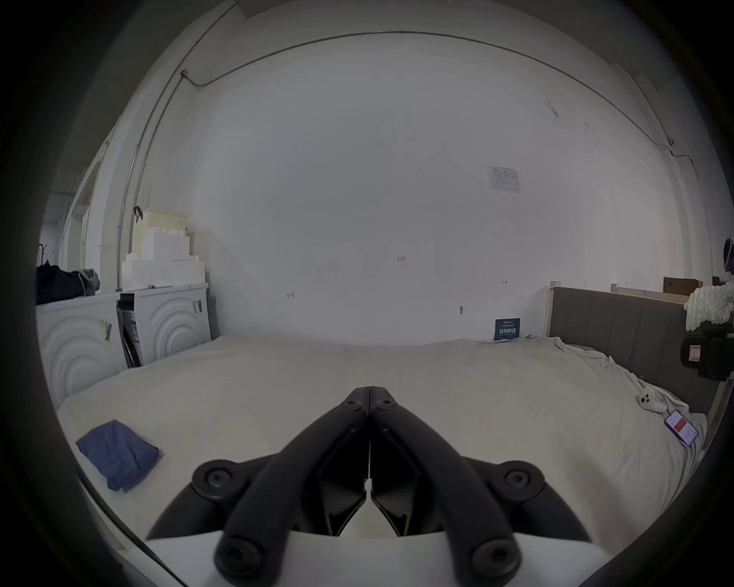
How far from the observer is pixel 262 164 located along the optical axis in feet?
3.81

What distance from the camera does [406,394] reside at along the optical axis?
0.61 meters

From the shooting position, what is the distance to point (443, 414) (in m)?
0.49

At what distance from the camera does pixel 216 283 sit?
128.3 centimetres

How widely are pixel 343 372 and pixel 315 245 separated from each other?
730mm

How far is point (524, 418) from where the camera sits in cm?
40.3

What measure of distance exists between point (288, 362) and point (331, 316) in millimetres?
420

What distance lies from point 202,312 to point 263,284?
1.524 feet

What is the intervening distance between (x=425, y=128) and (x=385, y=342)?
4.320 ft

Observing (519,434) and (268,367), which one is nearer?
(519,434)

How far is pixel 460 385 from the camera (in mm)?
635

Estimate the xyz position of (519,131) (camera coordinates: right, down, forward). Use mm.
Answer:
(1042, -1120, 962)

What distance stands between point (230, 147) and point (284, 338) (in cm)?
147.2

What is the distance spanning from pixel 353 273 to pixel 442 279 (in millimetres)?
484

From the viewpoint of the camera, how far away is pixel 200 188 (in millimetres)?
1231

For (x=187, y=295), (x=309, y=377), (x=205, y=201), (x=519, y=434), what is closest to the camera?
(x=519, y=434)

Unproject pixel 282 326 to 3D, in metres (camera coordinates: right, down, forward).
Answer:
(-0.519, 0.200, 1.248)

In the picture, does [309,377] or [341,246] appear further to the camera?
[341,246]

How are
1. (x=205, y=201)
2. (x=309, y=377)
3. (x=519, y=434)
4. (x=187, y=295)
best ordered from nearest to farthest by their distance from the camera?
(x=519, y=434) → (x=309, y=377) → (x=187, y=295) → (x=205, y=201)

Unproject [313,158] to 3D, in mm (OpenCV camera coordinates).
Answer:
(-333, -831, 1128)

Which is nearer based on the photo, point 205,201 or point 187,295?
point 187,295

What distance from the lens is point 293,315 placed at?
123.5cm

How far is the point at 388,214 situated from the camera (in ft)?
3.70
